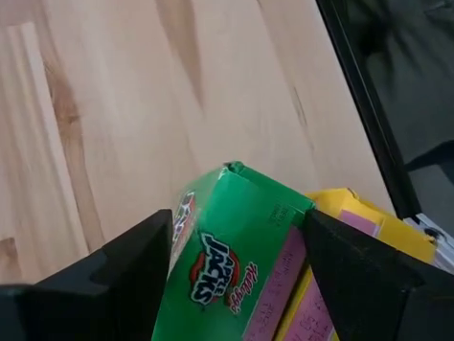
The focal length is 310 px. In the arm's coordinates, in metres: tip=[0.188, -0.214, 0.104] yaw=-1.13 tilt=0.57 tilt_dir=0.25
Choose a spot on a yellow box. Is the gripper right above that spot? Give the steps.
Yellow box: at (356, 211)
Where the gripper would land: (243, 225)
Error right in the picture ~ 0.043 m
Error up in the picture ~ 0.005 m
Picture right, in the arm's axes = (cos(yaw), sin(yaw)) = (cos(-1.13), sin(-1.13)) = (0.427, -0.904)
Picture up, in the arm's axes = (-sin(yaw), cos(yaw)) = (0.904, 0.427)
Move = error right * picture right + error up * picture up = 0.043 * (0.427, -0.904) + 0.005 * (0.904, 0.427) = (0.023, -0.037) m
Target = tip + move = (0.188, -0.214) + (0.023, -0.037) = (0.211, -0.251) m
Distance to move = sqrt(0.023**2 + (-0.037)**2) = 0.044 m
Lined up (within 0.02 m)? 0.044 >= 0.02, so no
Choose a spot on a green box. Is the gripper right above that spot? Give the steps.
Green box: at (232, 255)
Where the gripper would land: (243, 225)
Error right in the picture ~ -0.004 m
Error up in the picture ~ -0.010 m
Picture right, in the arm's axes = (cos(yaw), sin(yaw)) = (cos(-1.13), sin(-1.13)) = (0.427, -0.904)
Picture up, in the arm's axes = (-sin(yaw), cos(yaw)) = (0.904, 0.427)
Move = error right * picture right + error up * picture up = -0.004 * (0.427, -0.904) + (-0.010) * (0.904, 0.427) = (-0.011, -0.001) m
Target = tip + move = (0.188, -0.214) + (-0.011, -0.001) = (0.177, -0.215) m
Distance to move = sqrt((-0.011)**2 + (-0.001)**2) = 0.011 m
Lined up (within 0.02 m)? 0.011 < 0.02, so yes
